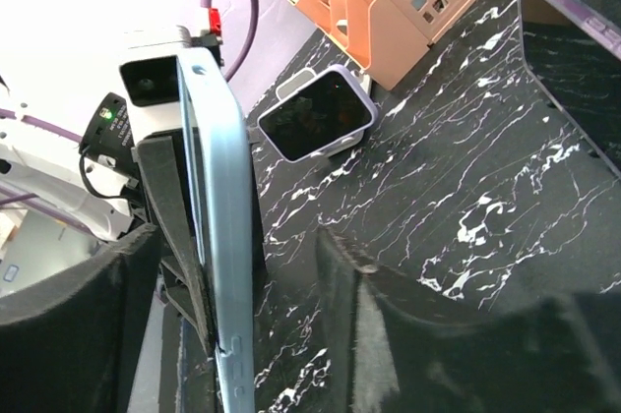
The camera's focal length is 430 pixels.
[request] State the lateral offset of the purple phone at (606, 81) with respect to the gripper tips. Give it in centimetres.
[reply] Looks like 18.7cm right.
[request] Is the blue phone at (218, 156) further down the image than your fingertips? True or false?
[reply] False.
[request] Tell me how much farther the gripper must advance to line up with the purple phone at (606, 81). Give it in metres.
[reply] 0.093m ahead.
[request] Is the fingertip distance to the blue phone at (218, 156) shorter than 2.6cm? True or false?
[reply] False.
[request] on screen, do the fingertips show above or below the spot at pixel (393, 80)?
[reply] In the image, the fingertips are below the spot at pixel (393, 80).
